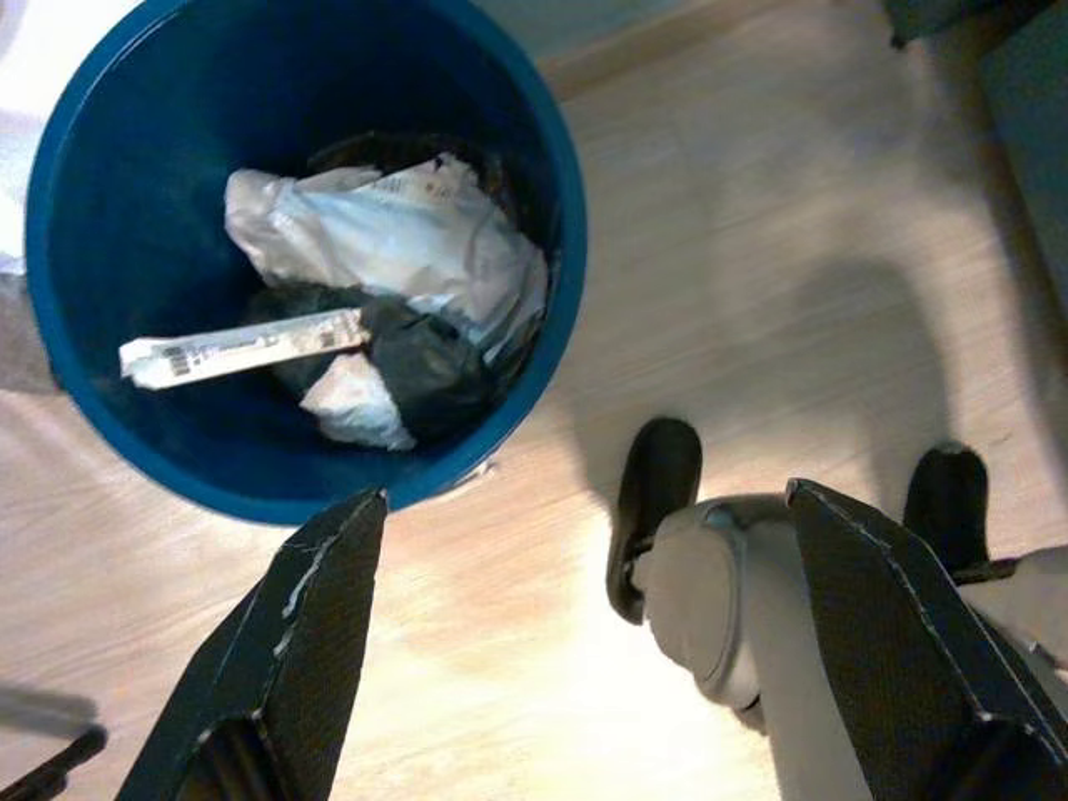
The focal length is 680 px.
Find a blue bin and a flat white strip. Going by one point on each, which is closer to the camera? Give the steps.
Blue bin: pixel (167, 453), depth: about 36.0 cm
Flat white strip: pixel (242, 347), depth: about 40.0 cm
Compare the depths: 36.0 < 40.0
Closer: blue bin
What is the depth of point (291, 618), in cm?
7.4
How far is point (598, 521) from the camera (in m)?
0.61
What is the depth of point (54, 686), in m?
0.63
